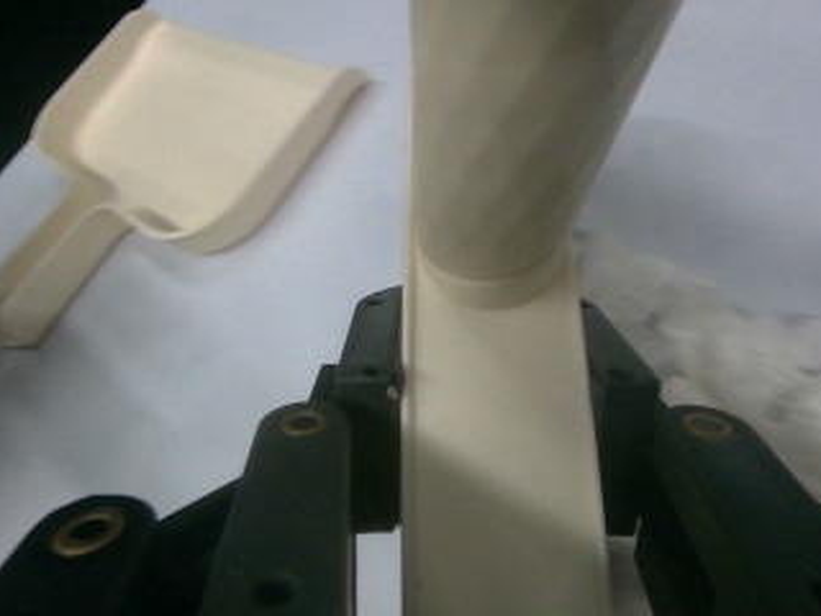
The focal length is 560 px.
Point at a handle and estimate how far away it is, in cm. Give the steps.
Pixel: (8, 314)
Endpoints: (17, 250), (69, 300)
Span in pixels = √((69 − 17)² + (300 − 250)²) = 72 px
Physical span ≈ 3.0 cm
Distance from the camera = focal length × physical span ÷ span in pixels = 560 × 3.0 ÷ 72 = 23.3 cm
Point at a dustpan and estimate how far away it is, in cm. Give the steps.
Pixel: (186, 121)
Endpoints: (23, 344), (242, 44)
Span in pixels = √((242 − 23)² + (344 − 44)²) = 371 px
Physical span ≈ 17.5 cm
Distance from the camera = focal length × physical span ÷ span in pixels = 560 × 17.5 ÷ 371 = 26.4 cm
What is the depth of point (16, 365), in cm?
24.8
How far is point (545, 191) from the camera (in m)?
0.063
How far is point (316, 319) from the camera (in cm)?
19.4
